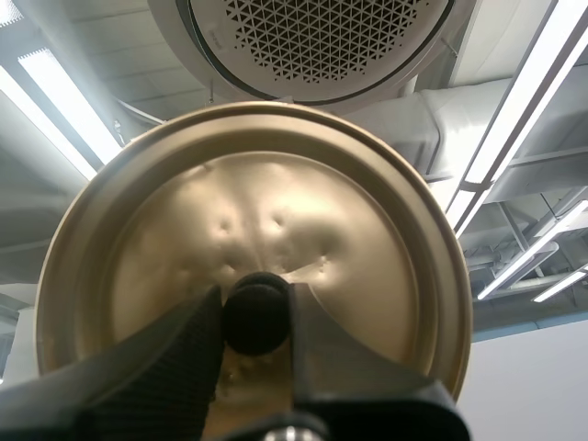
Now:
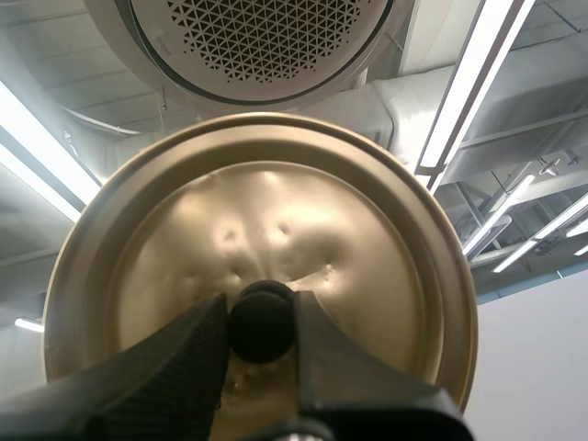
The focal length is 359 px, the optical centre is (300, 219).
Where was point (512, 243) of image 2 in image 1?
[556, 273]
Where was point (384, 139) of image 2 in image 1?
[429, 150]
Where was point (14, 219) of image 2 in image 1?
[62, 201]
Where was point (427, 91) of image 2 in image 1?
[479, 104]
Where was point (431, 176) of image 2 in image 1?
[475, 193]
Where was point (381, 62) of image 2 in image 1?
[432, 71]
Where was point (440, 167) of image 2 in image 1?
[486, 184]
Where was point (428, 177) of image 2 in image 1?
[472, 194]
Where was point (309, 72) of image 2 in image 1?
[358, 74]
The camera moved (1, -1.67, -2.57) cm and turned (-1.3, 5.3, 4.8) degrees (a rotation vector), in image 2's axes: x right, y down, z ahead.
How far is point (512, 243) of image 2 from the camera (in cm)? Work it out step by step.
In image 1: (556, 273)
Lens distortion: small
With the camera's turn undone = (556, 273) rotated by (1.3, -5.3, -4.8) degrees = (511, 243)
Disparity in x = 511 − 512 = -1 px, too small to triangulate
Depth by eye ≈ 543.7 cm
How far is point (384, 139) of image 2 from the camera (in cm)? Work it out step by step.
In image 1: (429, 150)
Lens distortion: small
With the camera's turn undone = (429, 150) rotated by (1.3, -5.3, -4.8) degrees = (387, 135)
Disparity in y = 135 − 139 = -4 px, too small to triangulate
Depth by eye ≈ 187.6 cm
